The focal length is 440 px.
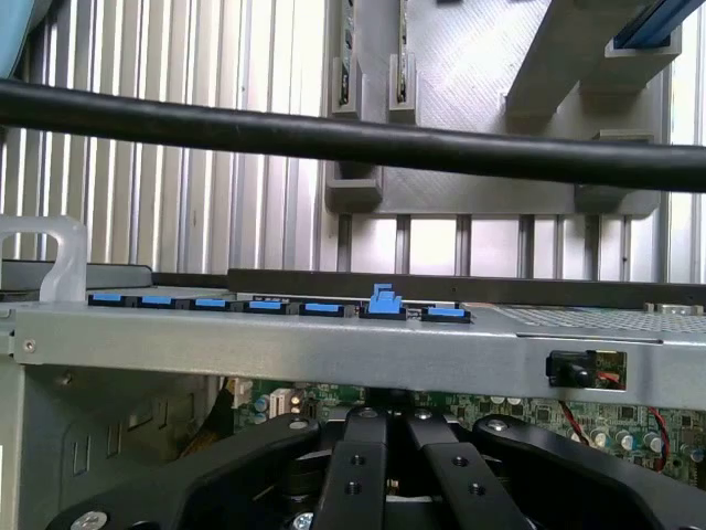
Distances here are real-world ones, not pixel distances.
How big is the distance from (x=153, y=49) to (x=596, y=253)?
34.5 cm

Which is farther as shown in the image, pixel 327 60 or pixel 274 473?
pixel 327 60

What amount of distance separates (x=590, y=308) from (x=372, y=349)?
18.3cm

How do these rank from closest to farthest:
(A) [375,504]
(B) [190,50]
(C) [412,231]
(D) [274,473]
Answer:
(A) [375,504]
(D) [274,473]
(C) [412,231]
(B) [190,50]

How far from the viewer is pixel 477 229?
28.4 centimetres

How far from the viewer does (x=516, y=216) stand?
28.1 centimetres

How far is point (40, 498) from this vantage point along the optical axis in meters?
0.152

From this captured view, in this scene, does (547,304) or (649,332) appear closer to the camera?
(649,332)

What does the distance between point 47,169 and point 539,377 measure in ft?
1.252

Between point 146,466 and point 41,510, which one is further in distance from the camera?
point 146,466

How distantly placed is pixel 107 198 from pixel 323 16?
20.9 cm

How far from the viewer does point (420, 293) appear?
27.1 centimetres

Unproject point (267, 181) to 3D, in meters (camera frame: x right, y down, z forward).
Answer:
(-0.060, -0.063, 0.307)

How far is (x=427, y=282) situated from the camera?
0.271 metres

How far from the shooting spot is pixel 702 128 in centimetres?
26.5

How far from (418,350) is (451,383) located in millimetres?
12

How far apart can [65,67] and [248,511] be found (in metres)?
0.377

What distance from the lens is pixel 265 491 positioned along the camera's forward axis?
3.87 inches

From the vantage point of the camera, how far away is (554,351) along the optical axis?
11.3cm

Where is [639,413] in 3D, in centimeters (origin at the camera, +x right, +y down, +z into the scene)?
(16.5, 8.2, 24.6)

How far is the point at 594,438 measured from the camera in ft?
0.805

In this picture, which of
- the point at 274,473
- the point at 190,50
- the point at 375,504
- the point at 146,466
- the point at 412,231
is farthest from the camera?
the point at 190,50

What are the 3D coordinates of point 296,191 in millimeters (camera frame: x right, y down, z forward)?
(-39, -55, 304)
